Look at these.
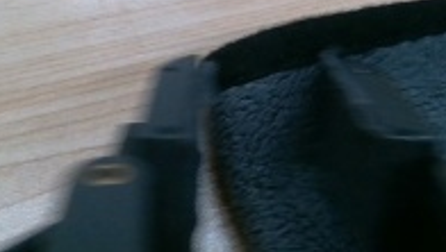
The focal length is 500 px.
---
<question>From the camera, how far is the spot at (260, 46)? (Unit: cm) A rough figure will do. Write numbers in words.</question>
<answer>Eleven centimetres</answer>
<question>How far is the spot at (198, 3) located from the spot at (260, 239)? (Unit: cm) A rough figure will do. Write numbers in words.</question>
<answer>Seven centimetres</answer>
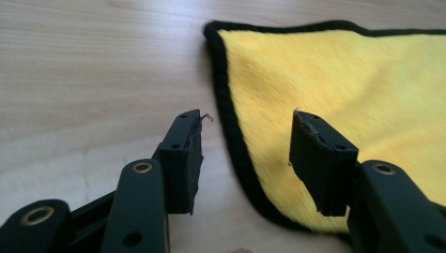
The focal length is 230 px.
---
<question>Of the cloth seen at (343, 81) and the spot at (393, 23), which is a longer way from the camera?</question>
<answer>The spot at (393, 23)</answer>
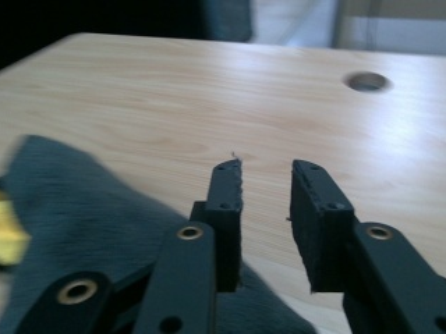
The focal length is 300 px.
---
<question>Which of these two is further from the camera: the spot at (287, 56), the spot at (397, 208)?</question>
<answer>The spot at (287, 56)</answer>
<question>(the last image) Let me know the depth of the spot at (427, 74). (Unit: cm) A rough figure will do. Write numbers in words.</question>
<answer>Thirty-four centimetres</answer>
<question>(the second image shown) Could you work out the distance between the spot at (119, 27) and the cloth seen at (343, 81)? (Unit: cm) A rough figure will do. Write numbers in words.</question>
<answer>Seventeen centimetres</answer>
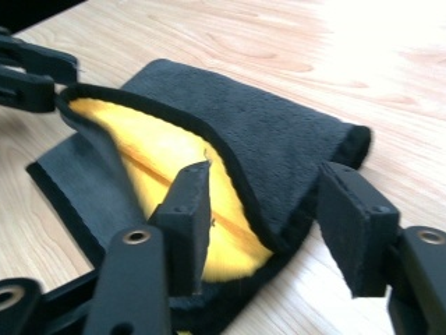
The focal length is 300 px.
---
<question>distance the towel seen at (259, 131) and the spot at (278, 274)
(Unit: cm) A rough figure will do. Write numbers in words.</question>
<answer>Eight centimetres</answer>
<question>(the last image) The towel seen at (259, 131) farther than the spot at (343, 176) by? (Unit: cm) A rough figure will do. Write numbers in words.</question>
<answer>Ten centimetres</answer>
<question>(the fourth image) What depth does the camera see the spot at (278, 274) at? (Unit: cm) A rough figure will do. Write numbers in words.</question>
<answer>Fifteen centimetres</answer>
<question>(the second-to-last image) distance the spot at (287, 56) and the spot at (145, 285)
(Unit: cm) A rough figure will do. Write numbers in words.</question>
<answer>Forty-one centimetres</answer>
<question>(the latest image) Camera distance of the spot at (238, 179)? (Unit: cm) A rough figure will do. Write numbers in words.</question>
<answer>Sixteen centimetres</answer>
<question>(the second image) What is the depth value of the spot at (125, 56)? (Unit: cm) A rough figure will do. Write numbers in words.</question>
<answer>Fourteen centimetres</answer>
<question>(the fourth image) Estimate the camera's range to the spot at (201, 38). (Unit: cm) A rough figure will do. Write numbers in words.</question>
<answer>Thirty-four centimetres</answer>
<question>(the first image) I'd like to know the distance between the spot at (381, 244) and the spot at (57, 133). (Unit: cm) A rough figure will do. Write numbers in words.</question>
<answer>Seven centimetres</answer>
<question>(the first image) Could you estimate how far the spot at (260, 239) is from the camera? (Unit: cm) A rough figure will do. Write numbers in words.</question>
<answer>Nine centimetres</answer>
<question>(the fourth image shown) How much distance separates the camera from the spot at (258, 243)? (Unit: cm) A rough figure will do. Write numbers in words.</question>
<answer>Fourteen centimetres</answer>
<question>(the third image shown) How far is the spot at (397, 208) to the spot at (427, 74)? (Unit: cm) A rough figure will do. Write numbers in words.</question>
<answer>Twenty-two centimetres</answer>
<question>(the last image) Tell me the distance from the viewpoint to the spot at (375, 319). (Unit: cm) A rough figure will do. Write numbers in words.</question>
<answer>Thirteen centimetres</answer>
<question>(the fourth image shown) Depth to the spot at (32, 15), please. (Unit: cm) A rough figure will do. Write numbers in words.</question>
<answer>Fifty-three centimetres</answer>
